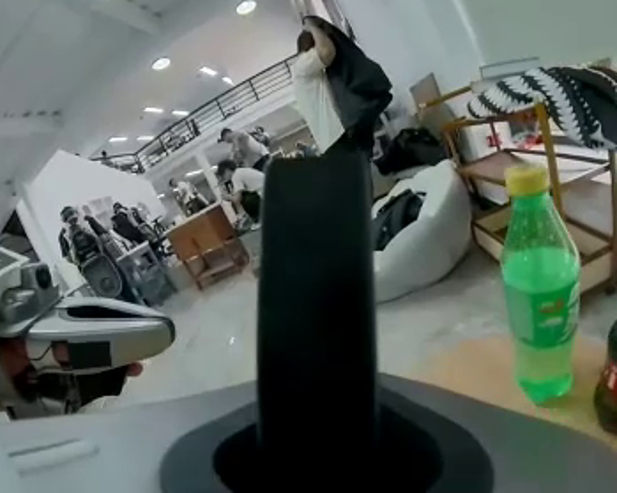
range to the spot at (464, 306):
0.98 m.
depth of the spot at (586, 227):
0.69 m.
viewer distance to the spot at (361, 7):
2.18 m.
